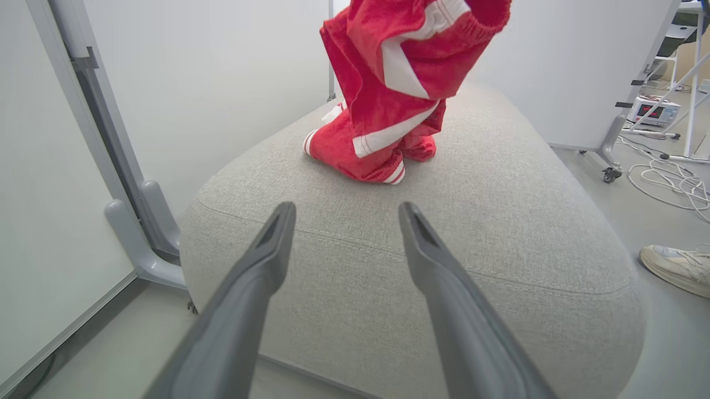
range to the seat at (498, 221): 279 mm.
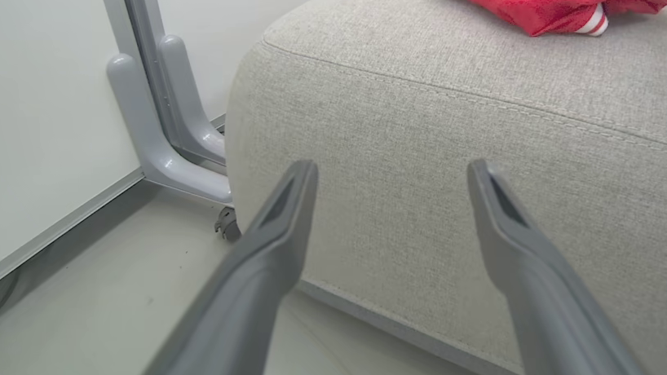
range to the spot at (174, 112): 641 mm.
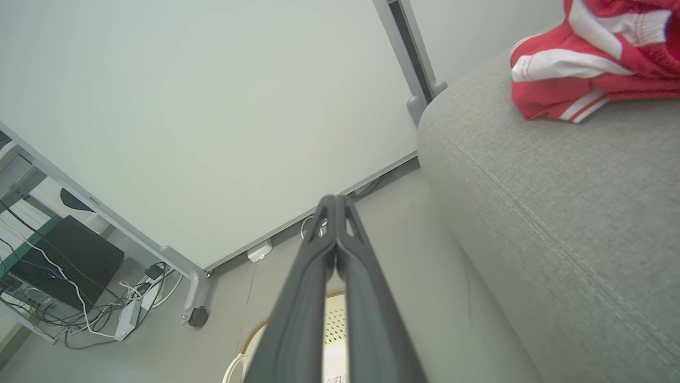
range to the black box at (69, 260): 1431 mm.
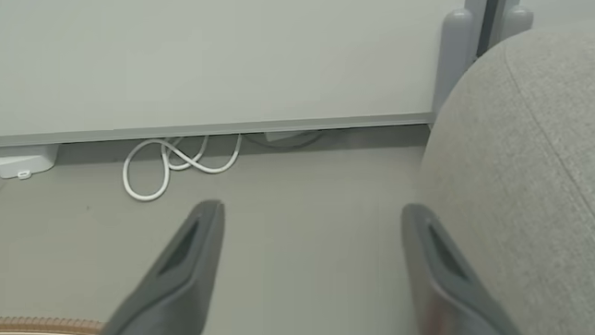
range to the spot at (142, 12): 618 mm.
